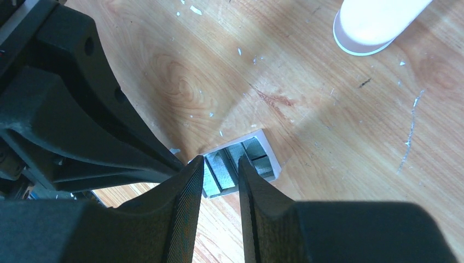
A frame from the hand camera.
- How far must the arm move sideways so the gripper is aligned with the small pale tray at (269, 147) (cm)? Round it.
- right 3 cm
- From the camera, how far is the staples at (226, 166) (cm)? Round it.
- 15 cm
